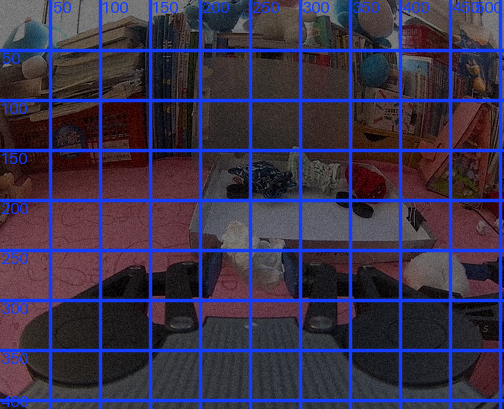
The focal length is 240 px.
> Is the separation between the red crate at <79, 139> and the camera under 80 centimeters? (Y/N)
Y
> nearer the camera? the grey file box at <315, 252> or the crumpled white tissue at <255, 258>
The crumpled white tissue
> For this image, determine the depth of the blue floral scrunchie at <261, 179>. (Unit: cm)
34.3 centimeters
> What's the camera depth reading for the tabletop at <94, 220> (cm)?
27.5 centimeters
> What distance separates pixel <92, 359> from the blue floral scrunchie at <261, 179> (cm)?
31.8 centimeters
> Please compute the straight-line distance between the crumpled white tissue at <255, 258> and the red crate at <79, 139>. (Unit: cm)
46.9 centimeters
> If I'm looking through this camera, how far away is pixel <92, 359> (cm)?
3.8 centimeters
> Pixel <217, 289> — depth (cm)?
21.0 centimeters
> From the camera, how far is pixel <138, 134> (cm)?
40.1 centimeters
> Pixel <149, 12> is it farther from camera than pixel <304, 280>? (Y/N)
Y
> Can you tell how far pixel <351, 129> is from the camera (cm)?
43.9 centimeters
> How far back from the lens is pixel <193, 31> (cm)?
36.1 centimeters
